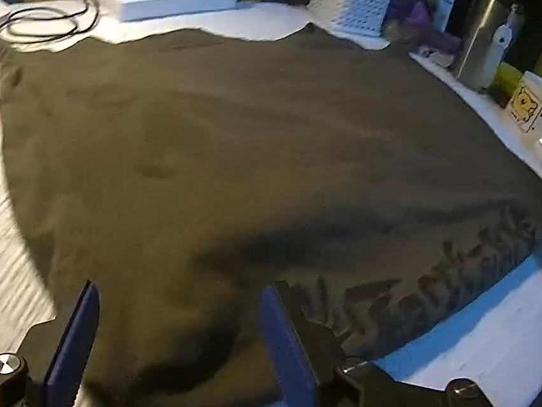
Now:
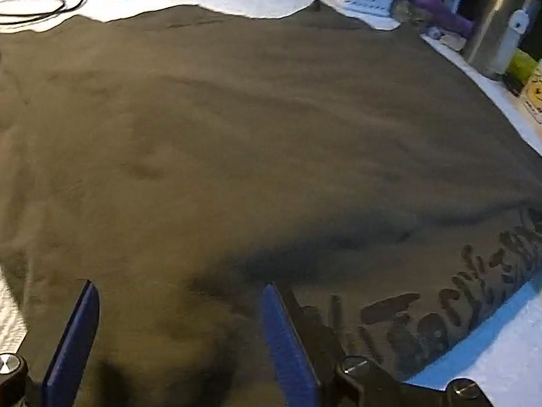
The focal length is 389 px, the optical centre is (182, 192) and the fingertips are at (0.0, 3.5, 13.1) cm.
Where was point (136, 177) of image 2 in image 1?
[148, 176]
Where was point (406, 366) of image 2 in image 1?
[387, 338]
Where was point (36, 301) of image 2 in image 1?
[63, 273]
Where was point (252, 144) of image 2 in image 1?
[251, 150]
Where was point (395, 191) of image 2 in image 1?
[381, 191]
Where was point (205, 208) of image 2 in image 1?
[209, 203]
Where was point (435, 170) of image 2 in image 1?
[419, 173]
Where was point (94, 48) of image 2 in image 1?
[107, 66]
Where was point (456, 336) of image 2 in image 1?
[436, 316]
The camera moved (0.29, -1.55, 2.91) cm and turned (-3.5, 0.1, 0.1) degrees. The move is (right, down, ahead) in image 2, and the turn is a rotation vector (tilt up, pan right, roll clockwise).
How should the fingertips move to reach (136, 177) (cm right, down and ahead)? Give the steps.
Same point in image 1: (148, 176)
Lens distortion: small
With the camera's turn undone = (148, 176) rotated by (3.5, -0.1, -0.1) degrees = (147, 152)
Parallax in y = 152 - 177 = -25 px
Pixels from centre = 152 - 192 = -40 px
Depth = (focal length * move down - pixels from centre * move ahead) / parallax = (389 * (-1.55) - (-40) * 2.91) / (-25) = (-602.95 - (-116.4)) / (-25) = -486.55 / (-25) = 19.5 cm
Right of the camera = (x - centre x) * depth / focal length = (136 - 182) * 19.5 / 389 = -2.3 cm
Down from the camera = (y - centre y) * depth / focal length = (177 - 192) * 19.5 / 389 = -0.8 cm
From the fingertips = (right, down, depth) - fingertips = (-2.3, -0.8, 19.5) - (0.0, 3.5, 13.1) = (-2.3, -4.3, 6.4) cm
Between the fingers? no
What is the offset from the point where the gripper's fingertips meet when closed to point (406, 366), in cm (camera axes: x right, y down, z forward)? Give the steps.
Same point in image 1: (387, 338)
Lens distortion: too large to triangulate
Depth ~ 14.5 cm
Right of the camera ~ 10.4 cm
Down from the camera ~ 8.1 cm
From the fingertips = (right, down, depth) - fingertips = (10.4, 8.1, 14.5) - (0.0, 3.5, 13.1) = (10.4, 4.6, 1.4) cm
Between the fingers? no
